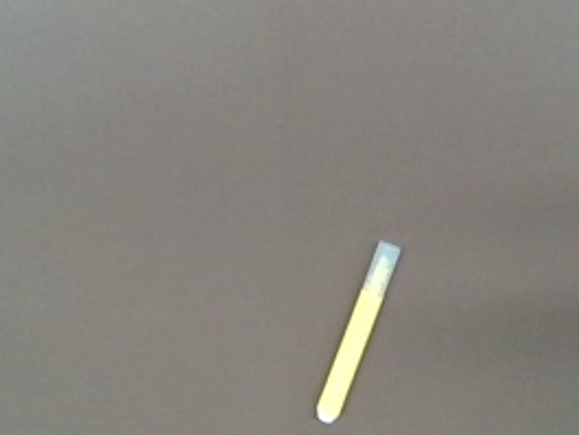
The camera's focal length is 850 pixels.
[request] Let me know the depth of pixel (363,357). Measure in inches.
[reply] 23.3 in
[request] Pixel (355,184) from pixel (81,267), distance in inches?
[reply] 7.7 in
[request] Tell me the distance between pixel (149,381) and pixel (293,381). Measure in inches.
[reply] 4.0 in
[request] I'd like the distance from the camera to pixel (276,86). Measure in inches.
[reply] 21.7 in
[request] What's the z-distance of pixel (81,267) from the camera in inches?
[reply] 22.9 in
